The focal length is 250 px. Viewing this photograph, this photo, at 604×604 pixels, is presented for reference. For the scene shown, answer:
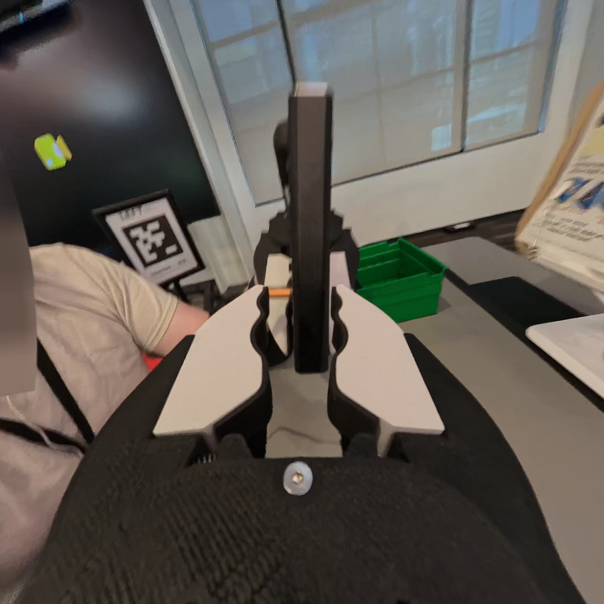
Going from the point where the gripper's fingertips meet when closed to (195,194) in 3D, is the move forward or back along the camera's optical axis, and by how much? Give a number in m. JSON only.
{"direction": "forward", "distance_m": 1.287}

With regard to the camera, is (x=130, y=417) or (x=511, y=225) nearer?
(x=130, y=417)

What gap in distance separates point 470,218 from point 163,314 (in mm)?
3347

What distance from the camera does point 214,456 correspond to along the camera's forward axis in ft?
0.216

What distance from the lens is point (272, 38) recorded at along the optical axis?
2.250 meters

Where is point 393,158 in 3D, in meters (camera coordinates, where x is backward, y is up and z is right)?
(-2.654, 1.504, 0.960)

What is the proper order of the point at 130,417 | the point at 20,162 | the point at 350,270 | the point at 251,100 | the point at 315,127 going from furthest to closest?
the point at 251,100, the point at 20,162, the point at 350,270, the point at 315,127, the point at 130,417

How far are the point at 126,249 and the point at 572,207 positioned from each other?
3.610 feet

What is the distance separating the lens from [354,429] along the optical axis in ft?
0.232

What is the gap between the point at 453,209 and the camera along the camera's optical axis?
2802mm

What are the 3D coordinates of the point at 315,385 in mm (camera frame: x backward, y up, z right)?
(-423, -140, 22)

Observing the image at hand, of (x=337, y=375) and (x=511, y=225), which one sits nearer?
(x=337, y=375)

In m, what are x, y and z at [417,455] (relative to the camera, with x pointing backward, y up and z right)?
(-0.058, -0.035, 0.026)

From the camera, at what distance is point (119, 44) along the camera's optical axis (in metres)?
1.133

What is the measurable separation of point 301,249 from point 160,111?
5.238 ft

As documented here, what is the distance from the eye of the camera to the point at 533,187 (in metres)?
2.676

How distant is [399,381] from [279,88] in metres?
3.126

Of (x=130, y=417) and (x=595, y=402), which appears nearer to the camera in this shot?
(x=130, y=417)

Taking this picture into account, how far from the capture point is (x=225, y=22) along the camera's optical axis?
220.7cm

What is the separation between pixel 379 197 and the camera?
9.094ft

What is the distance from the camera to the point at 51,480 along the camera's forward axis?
29.8 cm

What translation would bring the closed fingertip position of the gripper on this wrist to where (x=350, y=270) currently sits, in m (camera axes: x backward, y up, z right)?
(-0.077, 0.021, 0.044)

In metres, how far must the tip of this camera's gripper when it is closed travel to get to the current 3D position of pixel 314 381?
0.321

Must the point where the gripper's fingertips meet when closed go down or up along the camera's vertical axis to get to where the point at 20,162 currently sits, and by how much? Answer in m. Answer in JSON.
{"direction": "up", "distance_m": 0.741}

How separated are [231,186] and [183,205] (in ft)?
4.907

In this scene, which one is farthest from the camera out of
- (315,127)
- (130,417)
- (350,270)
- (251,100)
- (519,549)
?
(251,100)

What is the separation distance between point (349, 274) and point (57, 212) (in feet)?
6.567
